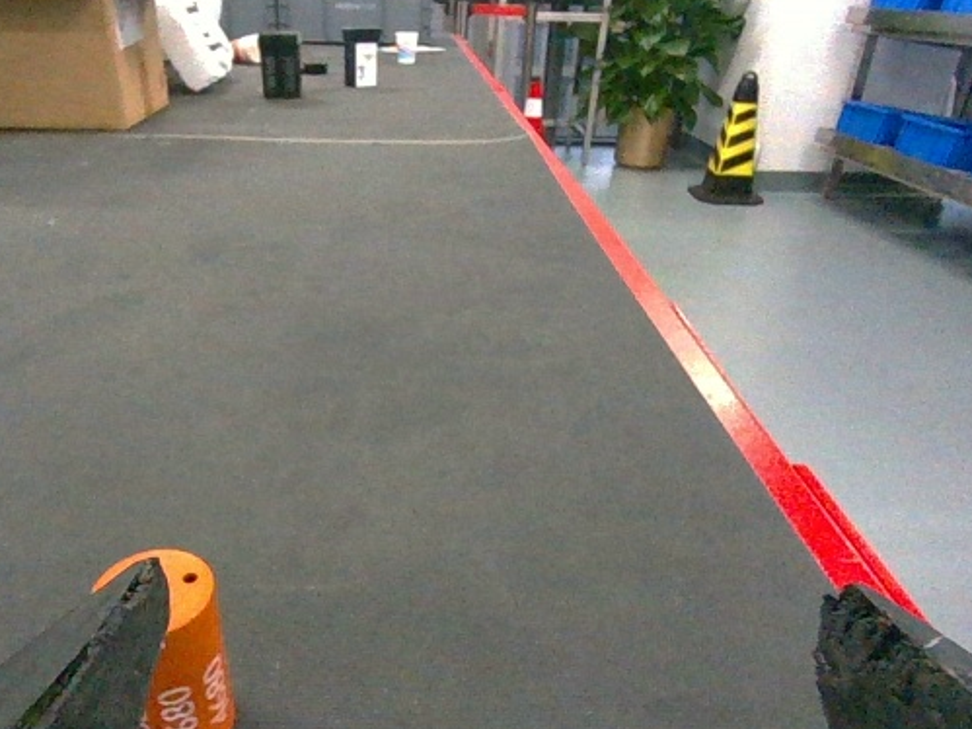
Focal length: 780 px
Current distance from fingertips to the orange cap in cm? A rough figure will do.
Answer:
23 centimeters
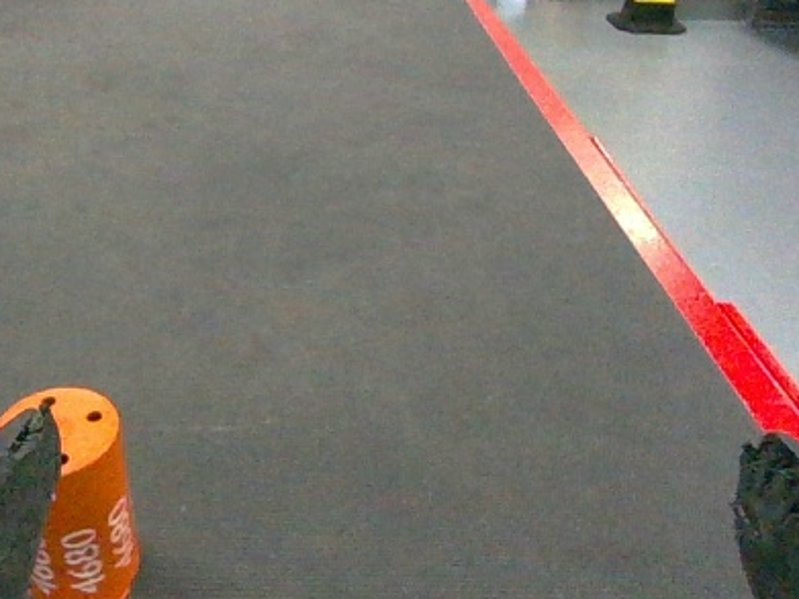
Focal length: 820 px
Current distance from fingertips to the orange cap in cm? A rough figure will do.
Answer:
23 centimeters
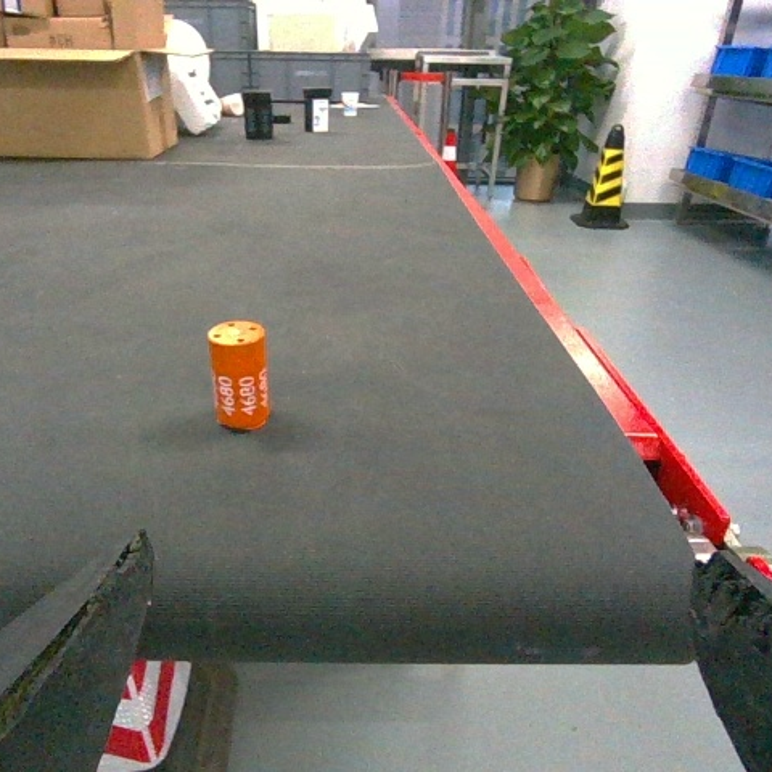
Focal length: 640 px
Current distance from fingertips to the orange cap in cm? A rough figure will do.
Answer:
41 centimeters
